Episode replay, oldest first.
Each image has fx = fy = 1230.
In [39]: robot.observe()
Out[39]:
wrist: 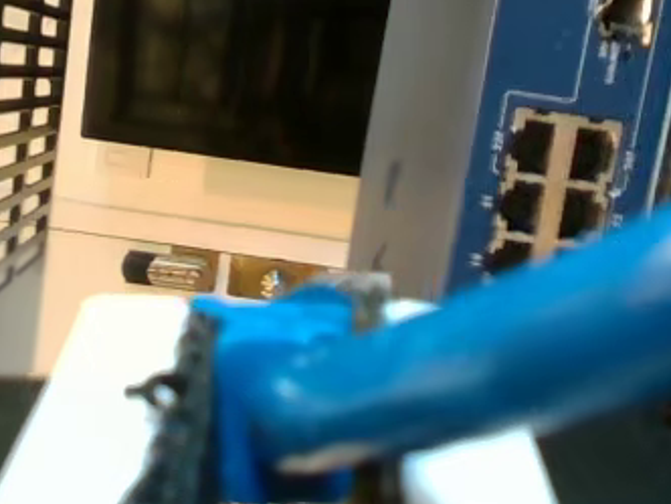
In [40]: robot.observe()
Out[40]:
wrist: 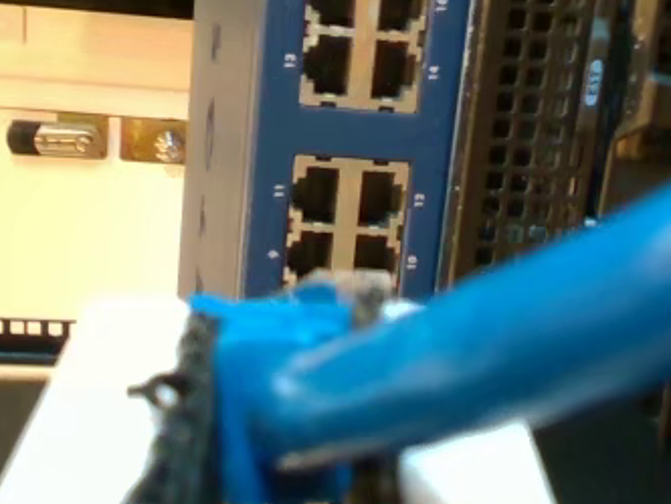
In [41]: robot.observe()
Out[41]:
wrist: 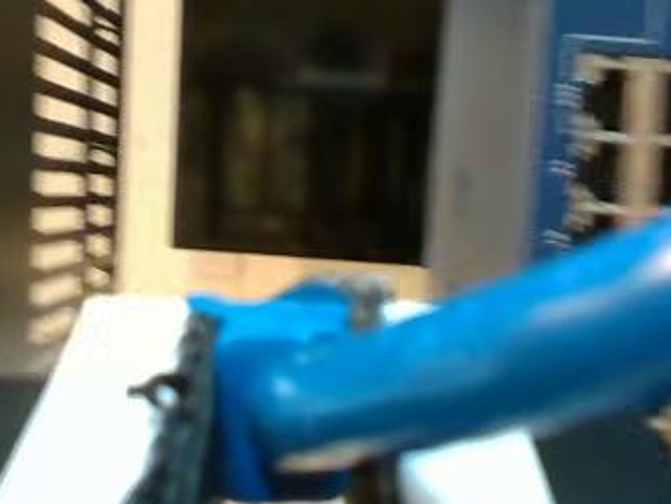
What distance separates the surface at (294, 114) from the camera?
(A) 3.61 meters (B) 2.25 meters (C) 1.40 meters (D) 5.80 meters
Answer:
(B) 2.25 meters
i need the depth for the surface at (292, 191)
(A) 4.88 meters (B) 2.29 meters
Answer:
(B) 2.29 meters
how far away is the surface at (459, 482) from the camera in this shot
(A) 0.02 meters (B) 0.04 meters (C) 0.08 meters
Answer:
(C) 0.08 meters
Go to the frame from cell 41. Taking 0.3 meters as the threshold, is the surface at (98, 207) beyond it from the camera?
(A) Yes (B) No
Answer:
(A) Yes
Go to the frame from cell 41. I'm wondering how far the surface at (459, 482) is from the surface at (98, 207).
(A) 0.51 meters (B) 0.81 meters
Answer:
(A) 0.51 meters
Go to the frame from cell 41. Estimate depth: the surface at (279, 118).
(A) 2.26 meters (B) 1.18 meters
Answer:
(A) 2.26 meters
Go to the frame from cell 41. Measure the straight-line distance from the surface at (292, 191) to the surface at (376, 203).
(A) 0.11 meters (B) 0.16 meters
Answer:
(B) 0.16 meters
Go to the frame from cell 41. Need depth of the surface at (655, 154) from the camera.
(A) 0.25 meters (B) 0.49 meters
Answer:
(A) 0.25 meters
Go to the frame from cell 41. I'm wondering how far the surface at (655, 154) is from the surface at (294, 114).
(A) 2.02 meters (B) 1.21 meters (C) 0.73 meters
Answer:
(A) 2.02 meters
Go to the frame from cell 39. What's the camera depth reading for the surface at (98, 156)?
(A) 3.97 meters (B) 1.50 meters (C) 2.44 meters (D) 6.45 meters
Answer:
(C) 2.44 meters
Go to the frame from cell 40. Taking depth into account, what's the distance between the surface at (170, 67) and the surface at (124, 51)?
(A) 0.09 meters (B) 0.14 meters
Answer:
(A) 0.09 meters
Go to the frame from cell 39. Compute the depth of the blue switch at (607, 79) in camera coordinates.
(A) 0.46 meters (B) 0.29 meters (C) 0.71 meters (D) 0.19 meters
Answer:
(B) 0.29 meters
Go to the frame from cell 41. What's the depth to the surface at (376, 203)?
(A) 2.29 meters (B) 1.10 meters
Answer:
(A) 2.29 meters
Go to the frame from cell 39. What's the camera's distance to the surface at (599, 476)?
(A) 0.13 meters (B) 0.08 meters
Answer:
(B) 0.08 meters
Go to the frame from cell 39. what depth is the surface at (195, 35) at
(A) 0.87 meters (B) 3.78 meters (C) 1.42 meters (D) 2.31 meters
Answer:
(D) 2.31 meters
